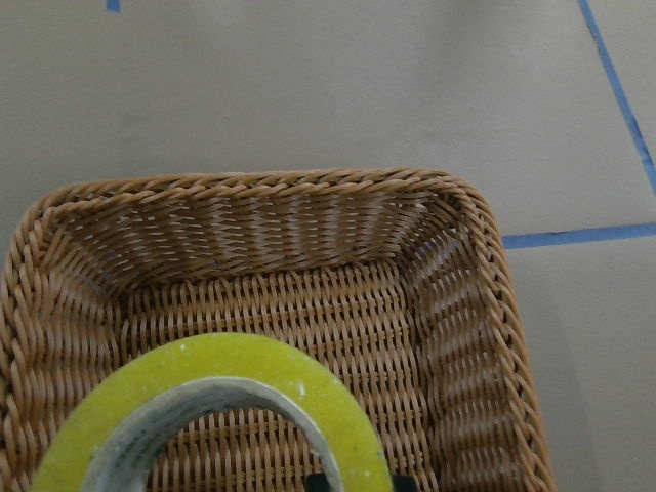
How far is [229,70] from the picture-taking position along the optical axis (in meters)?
0.347

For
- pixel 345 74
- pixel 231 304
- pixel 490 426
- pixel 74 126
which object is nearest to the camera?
pixel 490 426

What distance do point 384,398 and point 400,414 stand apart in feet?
0.040

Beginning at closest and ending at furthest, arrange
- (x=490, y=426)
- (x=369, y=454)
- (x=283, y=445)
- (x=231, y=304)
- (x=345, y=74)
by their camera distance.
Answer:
(x=369, y=454) < (x=490, y=426) < (x=283, y=445) < (x=231, y=304) < (x=345, y=74)

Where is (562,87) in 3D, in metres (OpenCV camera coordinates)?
(0.190, -0.131, 0.386)

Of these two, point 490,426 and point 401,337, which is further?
point 401,337

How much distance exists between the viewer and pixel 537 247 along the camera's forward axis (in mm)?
335

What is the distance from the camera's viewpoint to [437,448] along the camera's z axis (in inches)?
10.38

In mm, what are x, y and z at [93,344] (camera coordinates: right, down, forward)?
(-124, 51, 253)

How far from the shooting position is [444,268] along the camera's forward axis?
0.276 m

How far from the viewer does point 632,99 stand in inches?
15.46

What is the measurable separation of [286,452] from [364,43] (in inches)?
11.74

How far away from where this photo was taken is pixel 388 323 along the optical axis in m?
0.284

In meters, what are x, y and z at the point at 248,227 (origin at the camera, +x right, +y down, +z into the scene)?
(-0.045, -0.012, 0.267)

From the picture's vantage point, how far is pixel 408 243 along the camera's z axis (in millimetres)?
290

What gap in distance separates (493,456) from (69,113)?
1.082ft

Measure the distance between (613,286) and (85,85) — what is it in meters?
0.392

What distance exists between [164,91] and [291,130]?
0.304ft

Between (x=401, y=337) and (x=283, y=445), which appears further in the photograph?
(x=401, y=337)

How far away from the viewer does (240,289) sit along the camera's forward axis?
0.285m

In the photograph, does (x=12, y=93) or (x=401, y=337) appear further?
(x=12, y=93)

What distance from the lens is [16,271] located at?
0.219 m

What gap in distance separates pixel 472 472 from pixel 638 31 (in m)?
0.408
